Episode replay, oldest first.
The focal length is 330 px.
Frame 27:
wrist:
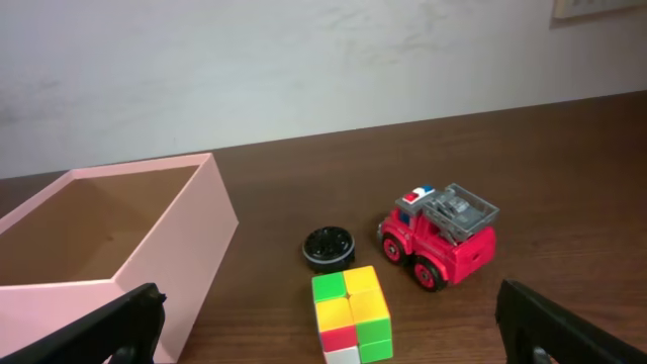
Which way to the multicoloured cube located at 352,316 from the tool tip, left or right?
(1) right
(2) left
(1)
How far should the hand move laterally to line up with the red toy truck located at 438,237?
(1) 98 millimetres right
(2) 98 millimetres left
(1)
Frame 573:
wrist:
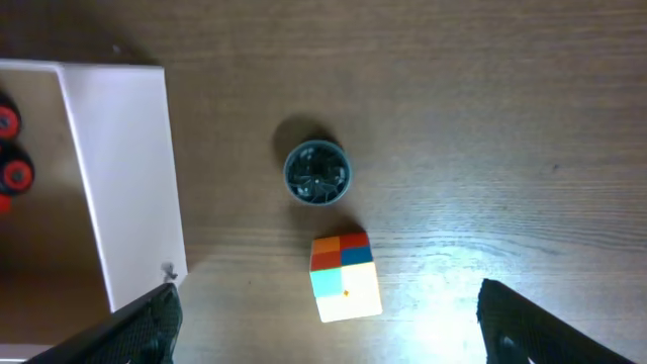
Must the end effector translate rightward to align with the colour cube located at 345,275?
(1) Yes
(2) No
(1)
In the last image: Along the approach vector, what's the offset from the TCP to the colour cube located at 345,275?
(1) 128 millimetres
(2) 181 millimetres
(1)
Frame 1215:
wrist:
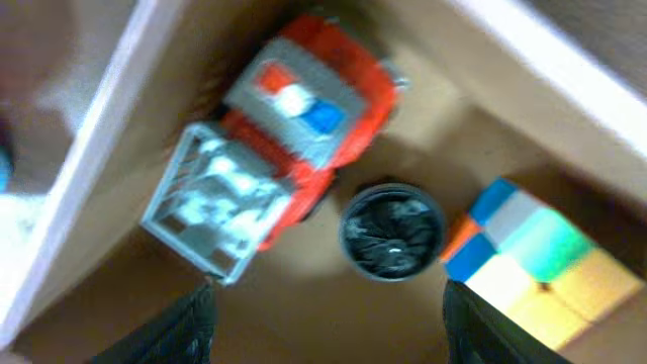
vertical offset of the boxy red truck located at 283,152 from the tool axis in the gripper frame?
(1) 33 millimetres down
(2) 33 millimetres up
(2)
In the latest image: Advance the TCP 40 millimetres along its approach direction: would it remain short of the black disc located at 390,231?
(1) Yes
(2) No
(1)
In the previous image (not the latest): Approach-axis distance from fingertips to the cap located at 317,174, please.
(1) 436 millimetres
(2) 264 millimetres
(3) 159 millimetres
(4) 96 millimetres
(3)
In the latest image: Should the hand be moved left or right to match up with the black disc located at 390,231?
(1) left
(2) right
(2)
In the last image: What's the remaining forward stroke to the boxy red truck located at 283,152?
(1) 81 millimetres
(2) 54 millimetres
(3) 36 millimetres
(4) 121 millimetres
(3)
